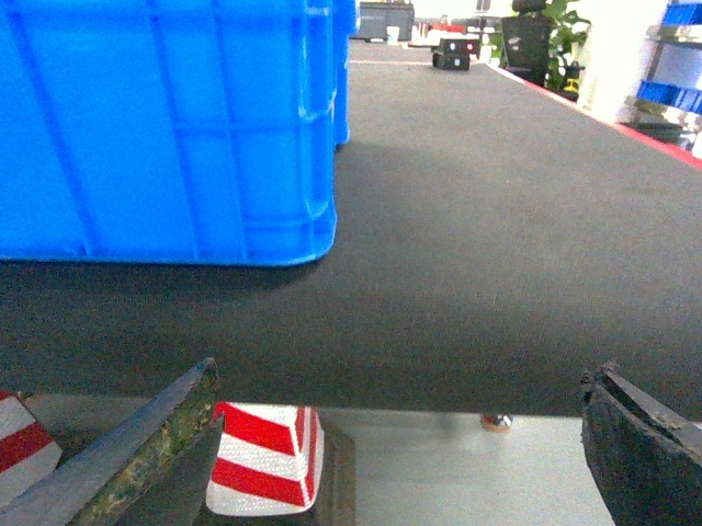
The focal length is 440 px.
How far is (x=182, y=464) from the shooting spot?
7.6 cm

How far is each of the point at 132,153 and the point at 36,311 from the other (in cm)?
10.3

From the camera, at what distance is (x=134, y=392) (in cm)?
22.9

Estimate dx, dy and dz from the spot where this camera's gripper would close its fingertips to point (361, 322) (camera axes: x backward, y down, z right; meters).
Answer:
(-0.139, 0.005, -0.008)

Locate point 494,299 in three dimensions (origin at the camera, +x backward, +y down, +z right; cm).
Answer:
(-25.5, 1.6, 7.8)

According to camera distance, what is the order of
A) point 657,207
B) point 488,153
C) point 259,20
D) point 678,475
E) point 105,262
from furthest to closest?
point 488,153 → point 657,207 → point 105,262 → point 259,20 → point 678,475

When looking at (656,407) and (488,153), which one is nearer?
(656,407)

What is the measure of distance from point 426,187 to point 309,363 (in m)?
0.236

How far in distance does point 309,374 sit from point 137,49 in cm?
17.6

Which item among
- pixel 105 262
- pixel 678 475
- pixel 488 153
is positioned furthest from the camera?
pixel 488 153

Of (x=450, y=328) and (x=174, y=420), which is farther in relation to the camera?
(x=450, y=328)

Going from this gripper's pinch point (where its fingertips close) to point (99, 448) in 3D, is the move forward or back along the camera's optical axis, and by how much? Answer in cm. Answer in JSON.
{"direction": "back", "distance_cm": 3.1}

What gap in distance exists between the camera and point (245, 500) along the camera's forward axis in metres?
0.824

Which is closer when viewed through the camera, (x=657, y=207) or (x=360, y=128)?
(x=657, y=207)

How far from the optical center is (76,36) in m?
0.201

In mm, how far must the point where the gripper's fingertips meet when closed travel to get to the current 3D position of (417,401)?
138

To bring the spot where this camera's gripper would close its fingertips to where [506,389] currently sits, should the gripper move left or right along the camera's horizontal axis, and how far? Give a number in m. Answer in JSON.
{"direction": "right", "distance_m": 0.067}

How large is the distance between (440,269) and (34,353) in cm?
23.0

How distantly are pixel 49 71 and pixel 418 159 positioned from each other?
0.358 metres

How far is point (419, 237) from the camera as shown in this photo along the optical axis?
316mm

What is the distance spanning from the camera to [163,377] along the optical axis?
22.5 centimetres

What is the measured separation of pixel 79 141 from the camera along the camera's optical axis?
0.225 meters

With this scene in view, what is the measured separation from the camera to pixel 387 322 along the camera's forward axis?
0.240 meters

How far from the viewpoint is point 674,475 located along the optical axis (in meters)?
0.072

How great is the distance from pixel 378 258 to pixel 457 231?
0.072m

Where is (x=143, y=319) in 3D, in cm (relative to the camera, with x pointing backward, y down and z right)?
(-23.7, 2.6, -11.7)

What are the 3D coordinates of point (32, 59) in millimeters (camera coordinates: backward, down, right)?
(-206, -100, -154)
